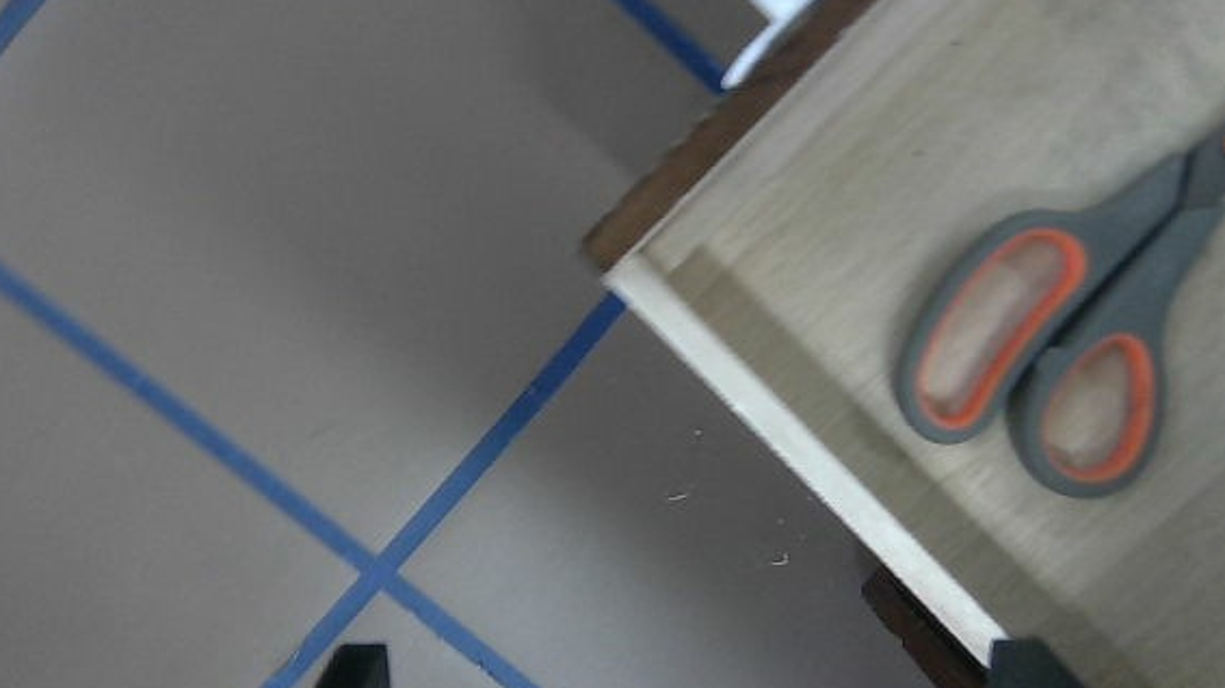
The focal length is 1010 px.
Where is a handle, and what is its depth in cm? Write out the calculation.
Position in the image: (1039, 260)
Edge pixels: (983, 235), (1071, 312)
Span in the image = √((1071 − 983)² + (312 − 235)²) = 117 px
Physical span ≈ 3.7 cm
Distance = focal length × physical span / span in the image = 1010 × 3.7 / 117 = 31.9 cm
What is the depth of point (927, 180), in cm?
31.3
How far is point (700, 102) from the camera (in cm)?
37.2
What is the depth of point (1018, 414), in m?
0.320
